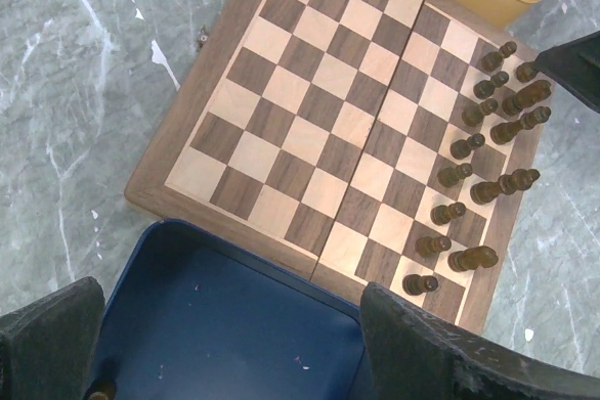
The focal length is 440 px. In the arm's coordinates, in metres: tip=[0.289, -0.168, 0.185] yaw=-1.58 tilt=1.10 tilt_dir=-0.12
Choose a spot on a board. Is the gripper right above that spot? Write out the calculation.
Board: at (295, 156)
Where the gripper would land: (188, 308)
Offset right in the image ≈ 0.073 m
Offset up in the image ≈ 0.113 m
Image right, in the arm's axes = (cos(yaw), sin(yaw)) = (cos(-1.58), sin(-1.58)) = (-0.009, -1.000)
Image up, in the arm's axes = (-sin(yaw), cos(yaw)) = (1.000, -0.009)
Move = offset right × image right + offset up × image up = 0.073 × (-0.009, -1.000) + 0.113 × (1.000, -0.009) = (0.112, -0.074) m
Goal = tip + move = (0.289, -0.168) + (0.112, -0.074) = (0.401, -0.242) m
Distance to move = √(0.112² + (-0.074)²) = 0.134 m
Lined up (within 0.02 m)? 0.134 ≥ 0.02, so no
